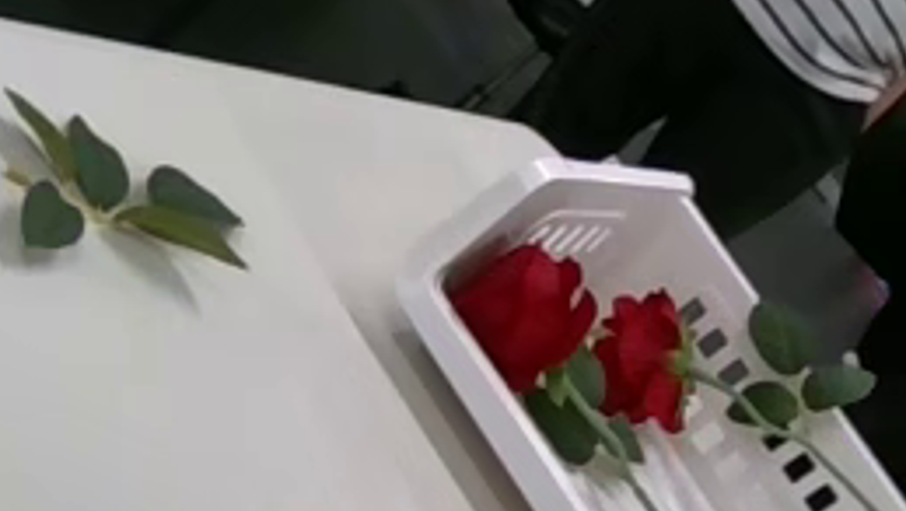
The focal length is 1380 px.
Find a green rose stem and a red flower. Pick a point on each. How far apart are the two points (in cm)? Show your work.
Green rose stem: pixel (613, 453), depth ≈ 76.8 cm
Red flower: pixel (526, 313), depth ≈ 72.2 cm
Difference across the image ≈ 9.3 cm
Depth difference = 76.8 − 72.2 = 4.6 cm
Straight-line distance = √(difference across the image² + depth difference²) = √(9.3² + 4.6²) = 10.4 cm
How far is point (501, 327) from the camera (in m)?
0.726
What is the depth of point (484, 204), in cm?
72.4
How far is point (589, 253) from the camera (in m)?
0.896
